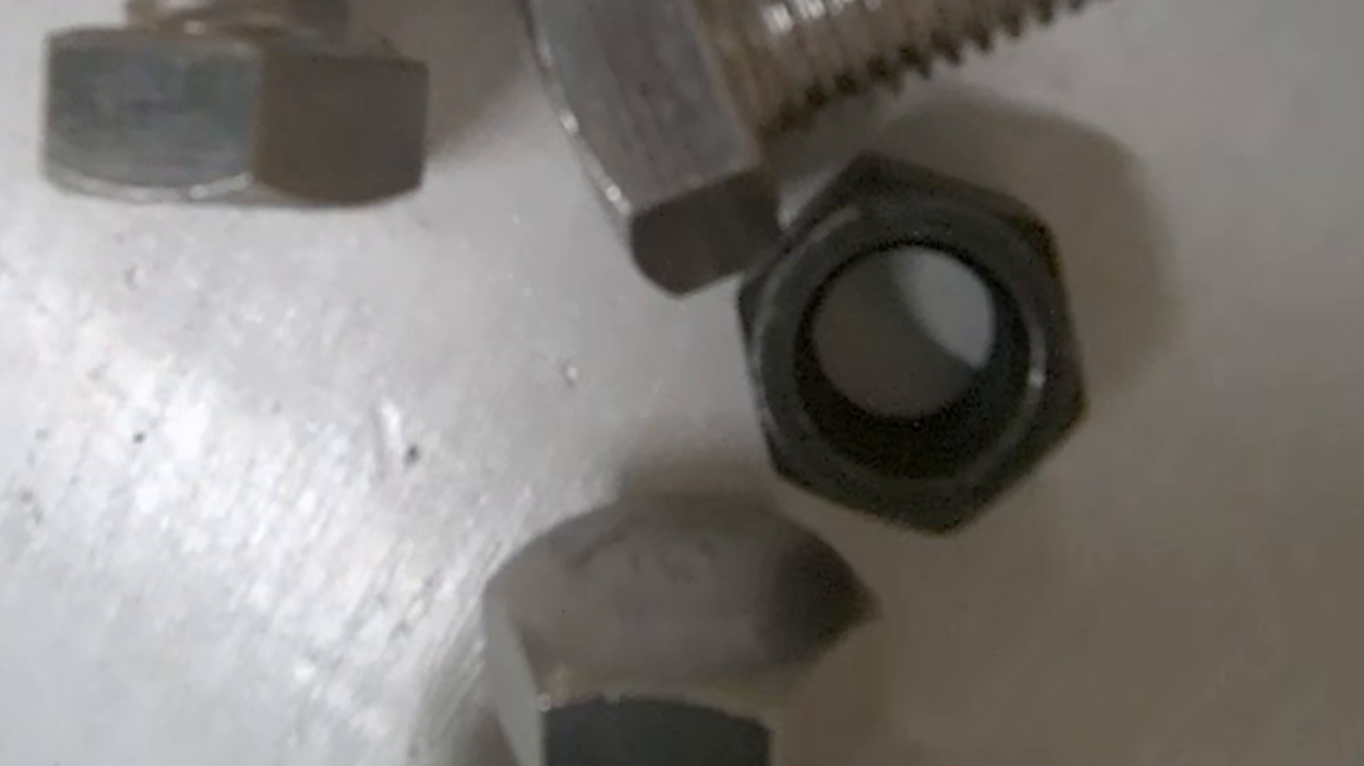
Input: Turned a quarter turn counterclockwise, would the black nut at x=917, y=469 sit above the shiny silver hex-head screw at x=206, y=103 in the picture?
Output: Yes
Input: If the wrist camera were rolled a full turn about its viewing axis before the shot, which side of the shiny silver hex-head screw at x=206, y=103 would the black nut at x=917, y=469 appear on, left or right?
Output: Right
